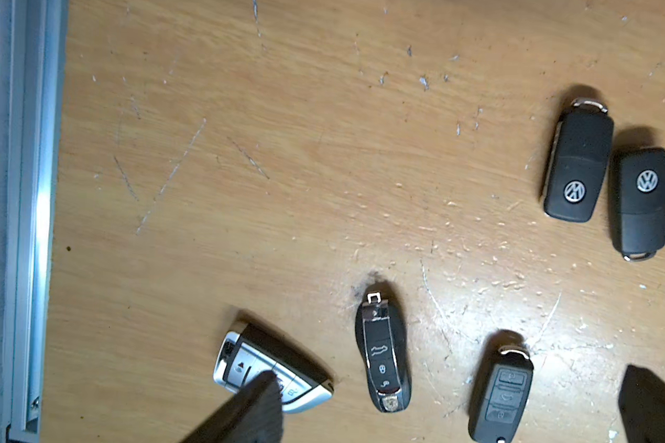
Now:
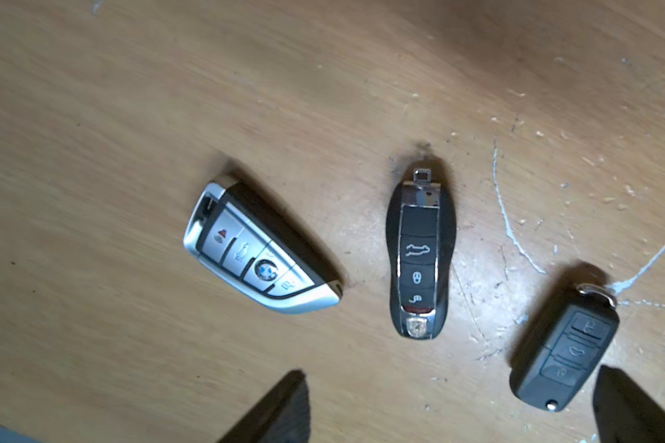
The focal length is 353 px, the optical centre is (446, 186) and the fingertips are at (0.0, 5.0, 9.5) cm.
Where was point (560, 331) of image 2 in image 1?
[492, 385]
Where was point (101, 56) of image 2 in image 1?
[142, 259]
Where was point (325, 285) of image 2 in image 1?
[319, 386]
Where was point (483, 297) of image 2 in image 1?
[437, 369]
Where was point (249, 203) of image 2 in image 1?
[257, 339]
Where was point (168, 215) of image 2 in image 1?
[198, 357]
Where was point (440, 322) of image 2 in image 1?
[408, 396]
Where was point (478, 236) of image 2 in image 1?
[423, 326]
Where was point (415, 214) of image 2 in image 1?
[373, 326]
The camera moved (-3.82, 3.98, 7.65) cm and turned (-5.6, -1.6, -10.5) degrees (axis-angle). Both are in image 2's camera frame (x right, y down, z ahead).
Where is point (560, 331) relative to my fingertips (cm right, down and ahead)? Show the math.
In image 1: (492, 385)
Lens distortion: small
With the camera's turn undone = (492, 385) rotated by (5.6, 1.6, 10.5) degrees = (467, 348)
Parallax in x = 467 − 560 = -93 px
Pixels from centre = 467 − 446 = 21 px
Depth = (focal length × move right − pixels from centre × move ahead) ÷ parallax = (353 × (-3.82) − 21 × 7.65) ÷ (-93) = (-1348.46 − 160.65) ÷ (-93) = -1509.11 ÷ (-93) = 16.2 cm
Right of the camera ≈ 5.2 cm
Down from the camera ≈ 6.3 cm
Offset = (right, down, depth) − fingertips = (5.2, 6.3, 16.2) − (0.0, 5.0, 9.5) = (5.2, 1.3, 6.7) cm
Between the fingers? no
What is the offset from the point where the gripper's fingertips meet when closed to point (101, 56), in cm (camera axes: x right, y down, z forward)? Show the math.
In image 1: (142, 259)
Lens distortion: small, but non-square pixels can throw off triangulation
Estimated depth ≈ 15.5 cm
Right of the camera ≈ -15.2 cm
Down from the camera ≈ -5.4 cm
Offset = (right, down, depth) − fingertips = (-15.2, -5.4, 15.5) − (0.0, 5.0, 9.5) = (-15.2, -10.4, 6.0) cm
Between the fingers? no
